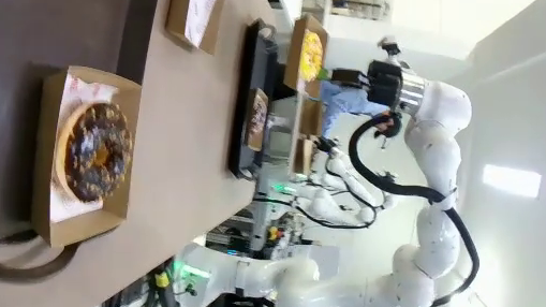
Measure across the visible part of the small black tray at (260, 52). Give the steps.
Real size ~ 40.2 cm
Opposite edges: (244, 179), (264, 22)
Size in pixels = sqrt((264 - 244)**2 + (179 - 22)**2) = 158 px
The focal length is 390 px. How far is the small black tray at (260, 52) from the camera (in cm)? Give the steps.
Distance from the camera = focal length * real size / size in pixels = 390 * 40.2 / 158 = 99.2 cm
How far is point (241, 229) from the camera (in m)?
2.655
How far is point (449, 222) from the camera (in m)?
0.801
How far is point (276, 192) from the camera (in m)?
2.685
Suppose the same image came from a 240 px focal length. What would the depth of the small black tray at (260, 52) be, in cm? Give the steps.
Distance from the camera = focal length * real size / size in pixels = 240 * 40.2 / 158 = 61.1 cm
